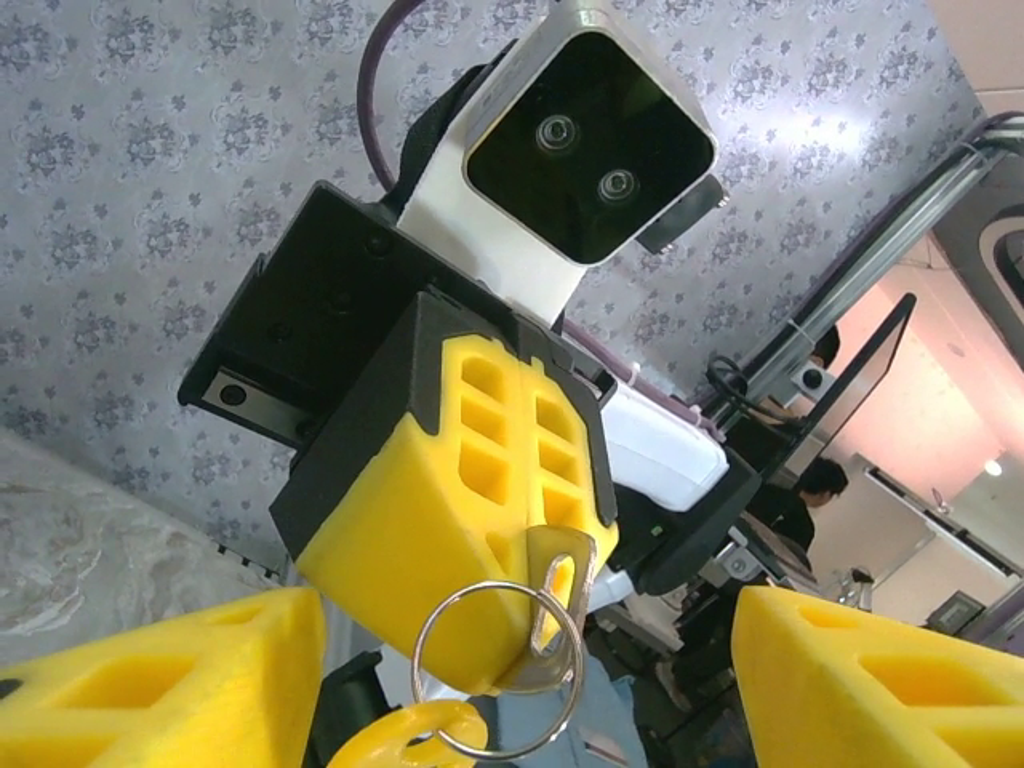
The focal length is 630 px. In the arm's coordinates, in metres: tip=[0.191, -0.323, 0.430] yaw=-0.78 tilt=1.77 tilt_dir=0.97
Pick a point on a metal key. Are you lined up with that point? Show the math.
Metal key: at (557, 557)
Spot straight below the gripper: (528, 621)
Error right in the image ≈ -0.001 m
Error up in the image ≈ 0.006 m
Image right, in the arm's axes = (cos(yaw), sin(yaw)) = (cos(-0.78), sin(-0.78)) = (0.711, -0.703)
Image up, in the arm's axes = (-sin(yaw), cos(yaw)) = (0.703, 0.711)
Move = error right · image right + error up · image up = -0.001 · (0.711, -0.703) + 0.006 · (0.703, 0.711) = (0.004, 0.005) m
Target = tip + move = (0.191, -0.323) + (0.004, 0.005) = (0.195, -0.318) m
Distance to move = √(0.004² + 0.005²) = 0.006 m
Lined up (within 0.02 m)? 0.006 < 0.02, so yes
